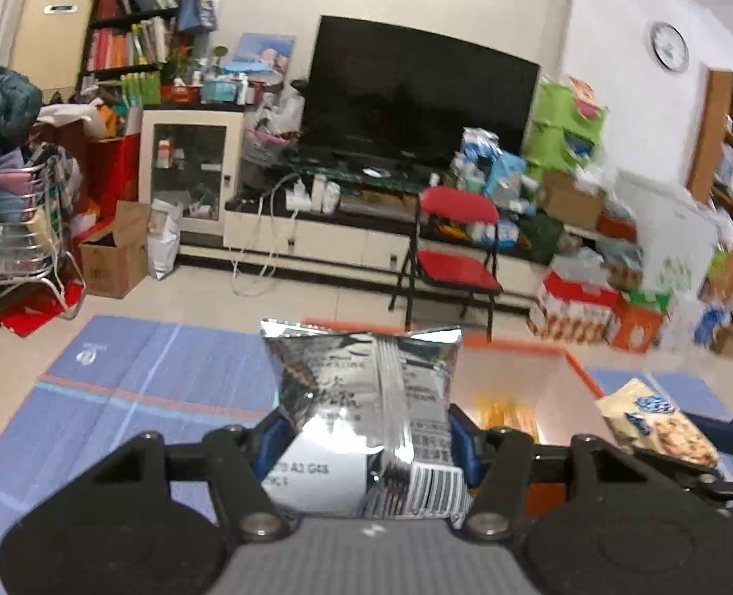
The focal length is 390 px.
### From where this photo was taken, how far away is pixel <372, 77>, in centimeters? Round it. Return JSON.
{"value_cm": 153}

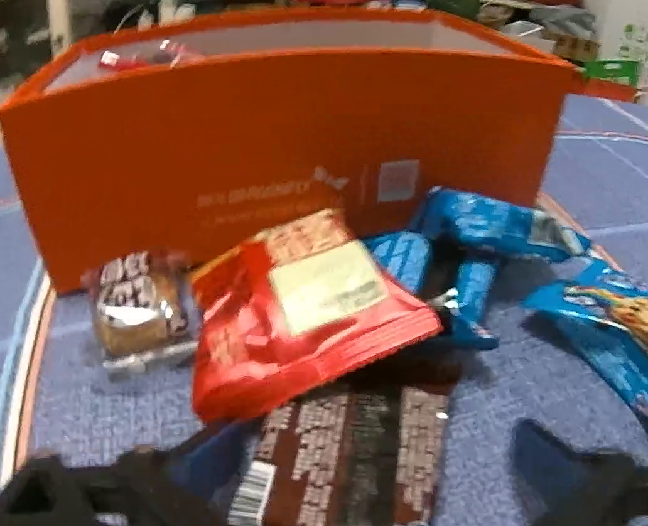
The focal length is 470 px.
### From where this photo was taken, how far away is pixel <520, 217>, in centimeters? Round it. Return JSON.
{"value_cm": 20}

